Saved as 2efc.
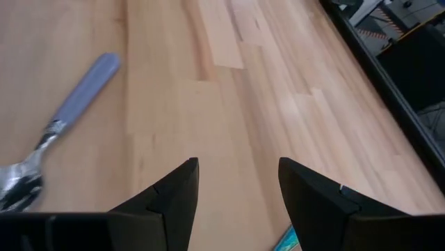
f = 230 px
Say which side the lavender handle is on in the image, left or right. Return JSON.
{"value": "left"}

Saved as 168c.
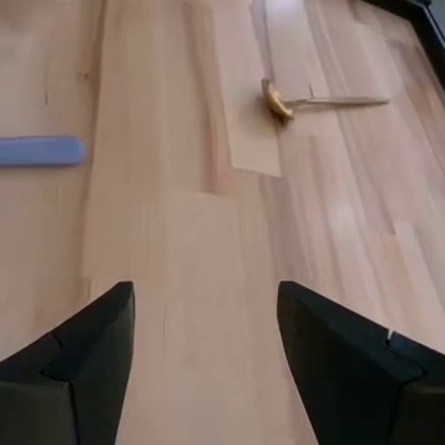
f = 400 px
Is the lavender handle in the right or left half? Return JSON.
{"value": "left"}

